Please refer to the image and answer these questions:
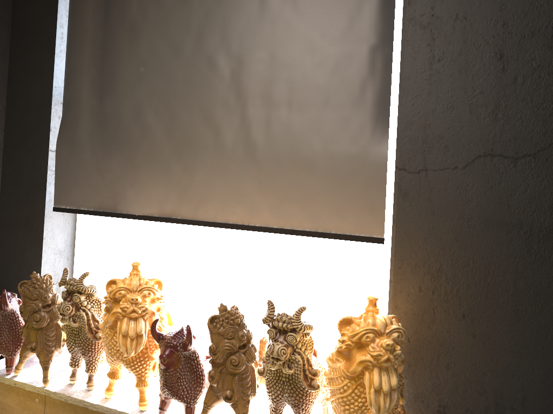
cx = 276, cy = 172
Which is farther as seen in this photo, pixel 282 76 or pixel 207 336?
pixel 207 336

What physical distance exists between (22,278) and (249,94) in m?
2.04

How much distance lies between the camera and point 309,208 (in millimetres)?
2487

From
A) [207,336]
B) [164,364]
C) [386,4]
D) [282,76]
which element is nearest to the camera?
[164,364]

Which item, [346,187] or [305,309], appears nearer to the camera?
[305,309]

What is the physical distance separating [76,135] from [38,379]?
58.0 inches

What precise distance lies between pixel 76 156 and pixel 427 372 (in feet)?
7.91

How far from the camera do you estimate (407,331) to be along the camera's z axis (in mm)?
2067

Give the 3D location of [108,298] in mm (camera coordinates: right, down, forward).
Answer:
(-734, 553, 2092)

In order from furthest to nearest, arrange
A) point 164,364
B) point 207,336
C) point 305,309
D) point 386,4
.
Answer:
point 207,336 → point 386,4 → point 164,364 → point 305,309

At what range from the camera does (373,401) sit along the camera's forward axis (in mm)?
1616

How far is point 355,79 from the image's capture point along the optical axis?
95.4 inches

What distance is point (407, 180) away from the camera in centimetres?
209

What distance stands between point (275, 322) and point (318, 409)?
70 centimetres

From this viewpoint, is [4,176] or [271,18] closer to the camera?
[271,18]

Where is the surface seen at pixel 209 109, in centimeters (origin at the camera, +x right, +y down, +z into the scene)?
(-38, -36, 274)

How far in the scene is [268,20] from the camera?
2.62 m

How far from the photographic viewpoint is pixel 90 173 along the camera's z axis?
3046 millimetres

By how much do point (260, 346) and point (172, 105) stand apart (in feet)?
4.80

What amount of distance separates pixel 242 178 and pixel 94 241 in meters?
2.21

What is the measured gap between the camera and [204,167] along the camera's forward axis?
2.73 metres

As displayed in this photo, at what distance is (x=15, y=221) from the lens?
3.30 metres

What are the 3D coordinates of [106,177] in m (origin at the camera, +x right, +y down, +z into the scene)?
(-1.07, 0.03, 3.02)
